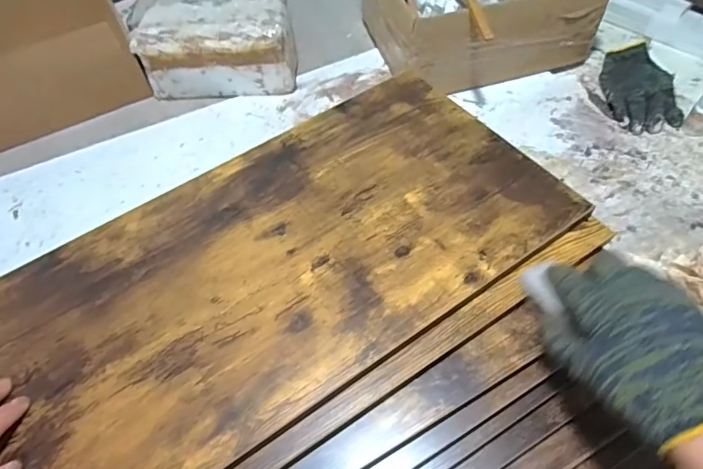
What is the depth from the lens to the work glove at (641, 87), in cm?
73.6
